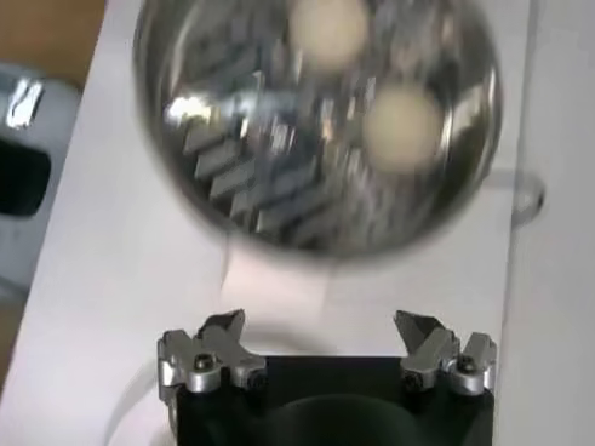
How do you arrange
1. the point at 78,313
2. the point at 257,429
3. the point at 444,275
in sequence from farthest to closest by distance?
the point at 444,275
the point at 78,313
the point at 257,429

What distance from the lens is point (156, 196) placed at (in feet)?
1.55

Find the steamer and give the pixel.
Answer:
[213, 182]

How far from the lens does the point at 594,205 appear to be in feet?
1.84

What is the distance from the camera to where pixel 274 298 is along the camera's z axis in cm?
47.9

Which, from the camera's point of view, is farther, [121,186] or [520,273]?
[520,273]

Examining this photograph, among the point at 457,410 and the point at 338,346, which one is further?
the point at 338,346

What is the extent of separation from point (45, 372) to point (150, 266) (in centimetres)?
15.9

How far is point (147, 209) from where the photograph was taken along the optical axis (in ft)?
1.54

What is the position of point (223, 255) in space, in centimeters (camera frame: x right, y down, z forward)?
(-8.8, 3.9, 47.6)

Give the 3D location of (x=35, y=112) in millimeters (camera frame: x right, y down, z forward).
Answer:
(-642, -271, 973)

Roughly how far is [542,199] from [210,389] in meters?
0.56

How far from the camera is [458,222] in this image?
20.88 inches

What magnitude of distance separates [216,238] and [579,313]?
50.4 centimetres

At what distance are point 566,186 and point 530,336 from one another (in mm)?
219

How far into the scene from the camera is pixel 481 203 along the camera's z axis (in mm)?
537

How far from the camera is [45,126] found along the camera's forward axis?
96.1 cm

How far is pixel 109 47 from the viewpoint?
1.594ft
